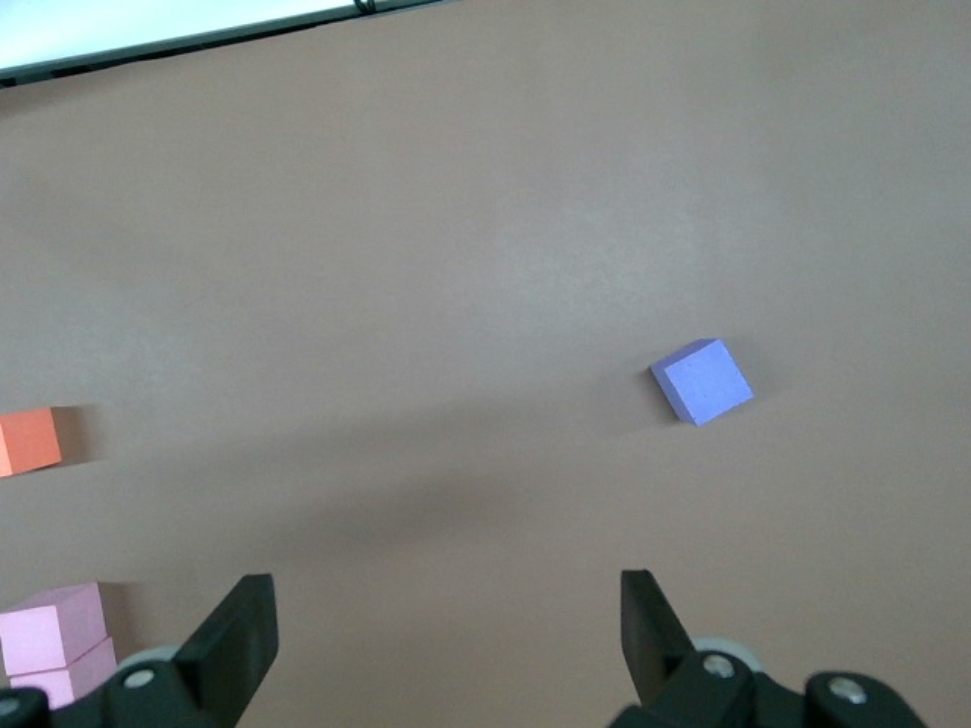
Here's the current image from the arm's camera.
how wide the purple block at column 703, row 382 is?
6.6 centimeters
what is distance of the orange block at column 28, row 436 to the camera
57.9 centimeters
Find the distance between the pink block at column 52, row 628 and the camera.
55.4 centimeters
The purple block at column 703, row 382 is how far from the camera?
53.1 centimeters
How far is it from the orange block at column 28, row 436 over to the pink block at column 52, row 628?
18.7 centimeters
